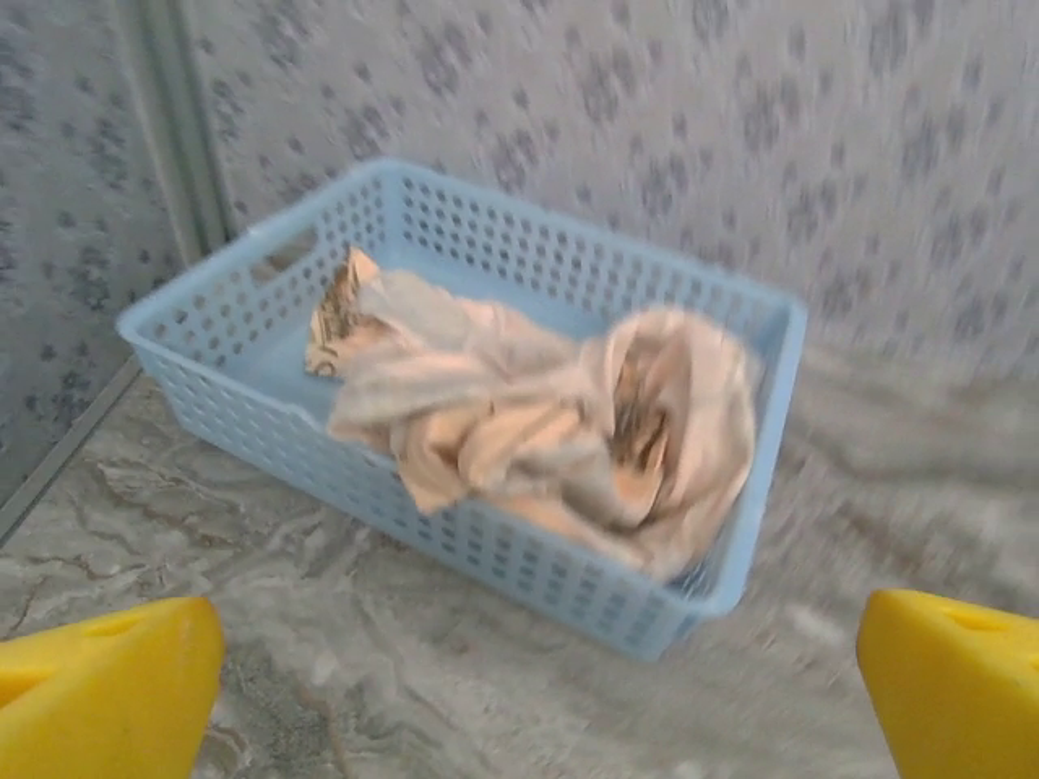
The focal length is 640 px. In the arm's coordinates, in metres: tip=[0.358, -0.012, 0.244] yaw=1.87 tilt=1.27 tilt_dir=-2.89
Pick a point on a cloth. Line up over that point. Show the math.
Cloth: at (517, 422)
Where the gripper would land: below the picture
Offset right in the picture ≈ 0.004 m
Offset up in the picture ≈ 0.126 m
Picture right, in the arm's axes = (cos(yaw), sin(yaw)) = (cos(1.87), sin(1.87)) = (-0.295, 0.956)
Picture up, in the arm's axes = (-sin(yaw), cos(yaw)) = (-0.956, -0.295)
Move = offset right × picture right + offset up × picture up = 0.004 × (-0.295, 0.956) + 0.126 × (-0.956, -0.295) = (-0.122, -0.033) m
New position = tip + move = (0.358, -0.012) + (-0.122, -0.033) = (0.236, -0.045) m
Length of the move = √((-0.122)² + (-0.033)²) = 0.126 m
Lined up before the move (within 0.02 m)? 0.126 ≥ 0.02, so no
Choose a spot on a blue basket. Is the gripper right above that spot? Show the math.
Blue basket: at (218, 336)
Where the gripper would land: below the picture
Offset right in the picture ≈ -0.172 m
Offset up in the picture ≈ 0.260 m
Picture right, in the arm's axes = (cos(yaw), sin(yaw)) = (cos(1.87), sin(1.87)) = (-0.295, 0.956)
Picture up, in the arm's axes = (-sin(yaw), cos(yaw)) = (-0.956, -0.295)
Move = offset right × picture right + offset up × picture up = -0.172 × (-0.295, 0.956) + 0.260 × (-0.956, -0.295) = (-0.198, -0.241) m
New position = tip + move = (0.358, -0.012) + (-0.198, -0.241) = (0.160, -0.253) m
Length of the move = √((-0.198)² + (-0.241)²) = 0.312 m
Lined up (within 0.02 m)? 0.312 ≥ 0.02, so no
